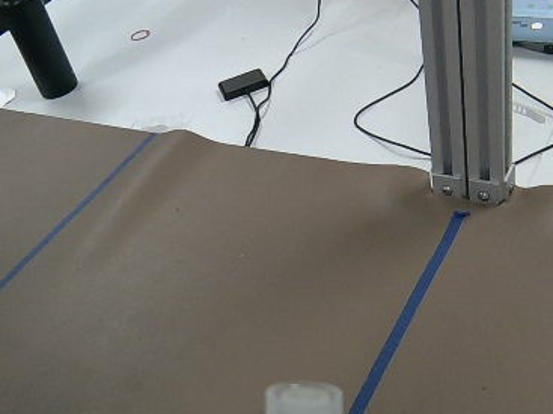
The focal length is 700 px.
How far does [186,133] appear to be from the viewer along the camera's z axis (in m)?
0.838

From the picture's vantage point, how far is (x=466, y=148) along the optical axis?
602 mm

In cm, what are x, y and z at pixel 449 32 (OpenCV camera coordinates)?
(13.1, -13.2, 53.9)

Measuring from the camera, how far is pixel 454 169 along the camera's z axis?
2.042 ft

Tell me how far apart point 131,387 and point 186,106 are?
0.634 m

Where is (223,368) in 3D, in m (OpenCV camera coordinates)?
(-0.042, 0.130, 0.553)

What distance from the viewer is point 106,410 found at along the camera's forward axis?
1.792ft

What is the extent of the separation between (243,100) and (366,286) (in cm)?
56.3

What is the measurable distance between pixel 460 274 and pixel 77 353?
0.334m

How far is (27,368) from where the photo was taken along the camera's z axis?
0.599m

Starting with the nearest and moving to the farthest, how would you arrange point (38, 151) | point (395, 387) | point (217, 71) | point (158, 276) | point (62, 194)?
point (395, 387), point (158, 276), point (62, 194), point (38, 151), point (217, 71)

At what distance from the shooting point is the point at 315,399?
148mm

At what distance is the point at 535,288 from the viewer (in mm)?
547

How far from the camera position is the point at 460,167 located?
24.35 inches

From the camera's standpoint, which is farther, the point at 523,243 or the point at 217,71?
the point at 217,71

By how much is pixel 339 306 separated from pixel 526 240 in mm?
164

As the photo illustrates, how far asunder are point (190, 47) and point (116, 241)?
25.64 inches

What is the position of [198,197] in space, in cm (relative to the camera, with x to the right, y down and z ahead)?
(-8.3, -1.0, 73.6)

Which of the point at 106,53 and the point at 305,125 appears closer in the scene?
the point at 305,125

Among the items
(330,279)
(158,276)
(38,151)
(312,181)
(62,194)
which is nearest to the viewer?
(330,279)

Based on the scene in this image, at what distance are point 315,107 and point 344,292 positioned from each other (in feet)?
1.596

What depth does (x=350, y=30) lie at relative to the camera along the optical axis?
3.860 feet

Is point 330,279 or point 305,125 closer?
point 330,279
